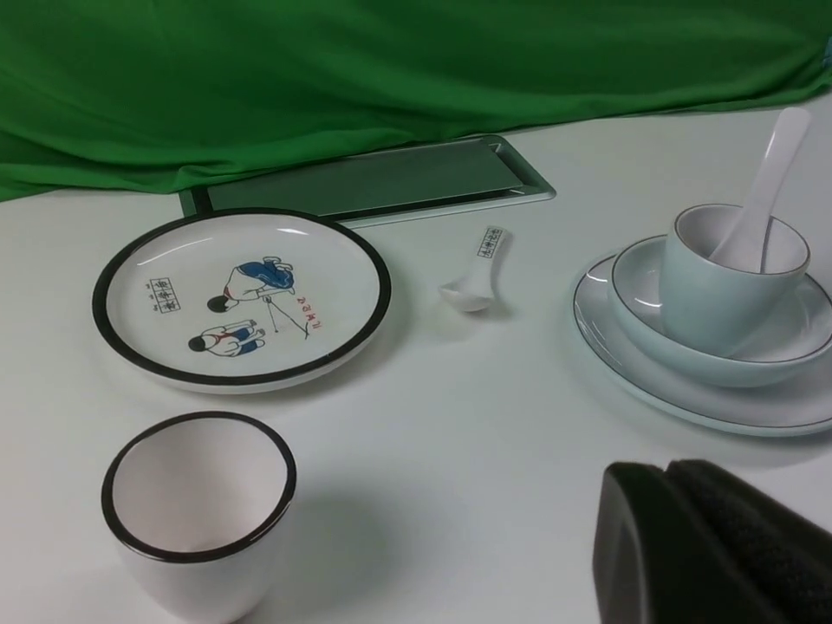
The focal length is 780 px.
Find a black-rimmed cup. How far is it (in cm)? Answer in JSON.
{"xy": [198, 503], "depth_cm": 36.1}
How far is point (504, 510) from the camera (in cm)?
40.5
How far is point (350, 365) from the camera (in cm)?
48.6
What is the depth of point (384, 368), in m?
0.49
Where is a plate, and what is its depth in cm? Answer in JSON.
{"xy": [802, 412], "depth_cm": 44.9}
